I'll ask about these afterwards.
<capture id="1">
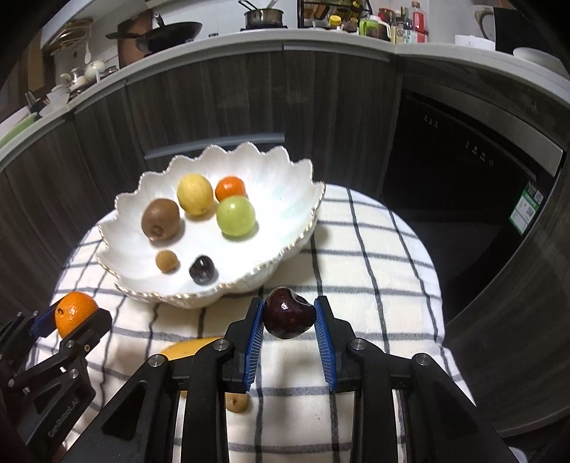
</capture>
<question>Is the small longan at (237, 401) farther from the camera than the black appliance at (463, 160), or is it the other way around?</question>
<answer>black appliance</answer>
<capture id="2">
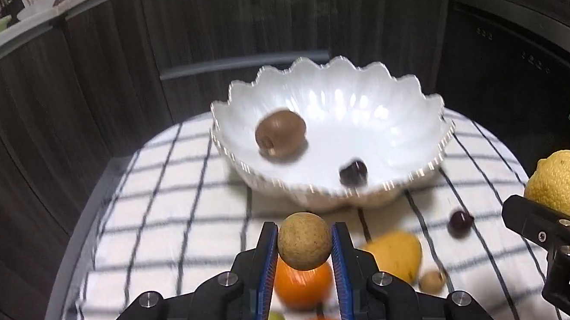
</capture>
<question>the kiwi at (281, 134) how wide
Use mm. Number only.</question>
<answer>62</answer>
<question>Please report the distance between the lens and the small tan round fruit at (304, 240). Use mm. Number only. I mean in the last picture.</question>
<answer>107</answer>
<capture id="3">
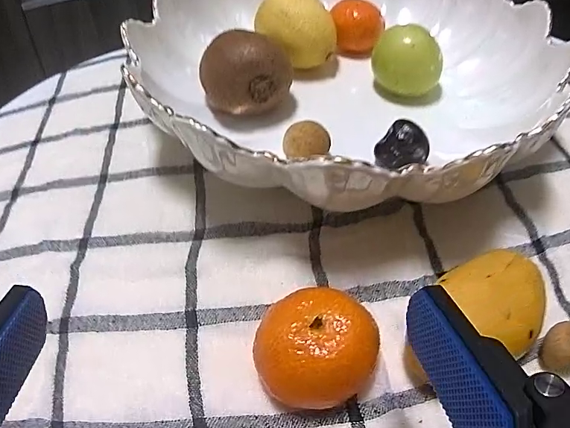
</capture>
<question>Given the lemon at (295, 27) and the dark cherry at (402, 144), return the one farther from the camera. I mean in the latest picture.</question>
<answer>lemon</answer>
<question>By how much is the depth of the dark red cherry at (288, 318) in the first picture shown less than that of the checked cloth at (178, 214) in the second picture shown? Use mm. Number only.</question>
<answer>164</answer>
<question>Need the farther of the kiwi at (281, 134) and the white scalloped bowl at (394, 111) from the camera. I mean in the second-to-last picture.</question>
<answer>white scalloped bowl</answer>
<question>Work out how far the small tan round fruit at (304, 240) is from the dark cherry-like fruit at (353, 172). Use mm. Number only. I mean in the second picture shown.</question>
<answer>172</answer>
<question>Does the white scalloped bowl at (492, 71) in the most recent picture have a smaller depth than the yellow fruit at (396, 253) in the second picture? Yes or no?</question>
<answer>No</answer>
